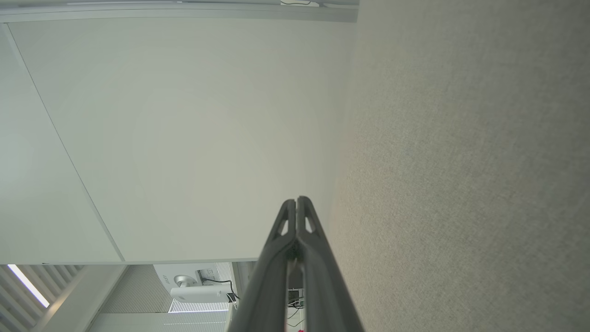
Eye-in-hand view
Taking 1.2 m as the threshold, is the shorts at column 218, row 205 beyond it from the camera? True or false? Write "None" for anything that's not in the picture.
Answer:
None
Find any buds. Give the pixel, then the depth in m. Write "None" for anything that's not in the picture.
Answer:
None
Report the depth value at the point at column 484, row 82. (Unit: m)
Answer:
It's roughly 0.139 m from the lens.
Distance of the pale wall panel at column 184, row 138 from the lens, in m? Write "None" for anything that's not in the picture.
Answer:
Around 0.732 m.
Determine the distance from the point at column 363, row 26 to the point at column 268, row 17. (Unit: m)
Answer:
About 0.372 m.
